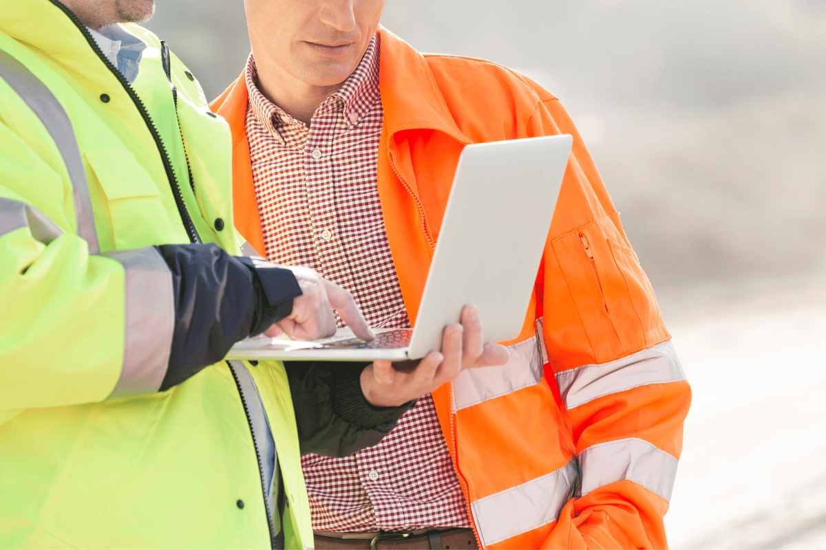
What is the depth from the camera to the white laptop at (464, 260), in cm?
314.8
